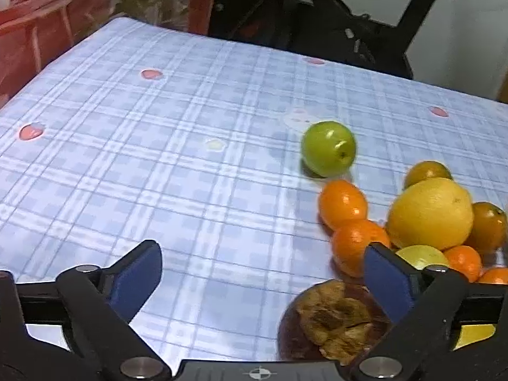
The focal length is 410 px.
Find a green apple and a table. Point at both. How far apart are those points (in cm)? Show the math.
Green apple: at (328, 147), depth ≈ 32.6 cm
Table: at (138, 165), depth ≈ 32.8 cm
Gap in the image plane ≈ 15.6 cm
Depth gap = 32.8 - 32.6 = 0.2 cm
Straight-line distance = √(gap in the image plane² + depth gap²) = √(15.6² + 0.2²) = 15.6 cm
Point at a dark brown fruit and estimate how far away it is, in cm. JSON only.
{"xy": [331, 320], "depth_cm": 17.6}
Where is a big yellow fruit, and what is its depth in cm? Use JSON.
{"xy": [430, 214], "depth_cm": 25.8}
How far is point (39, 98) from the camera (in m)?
0.388
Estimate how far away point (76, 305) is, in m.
0.078
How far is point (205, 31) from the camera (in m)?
1.286
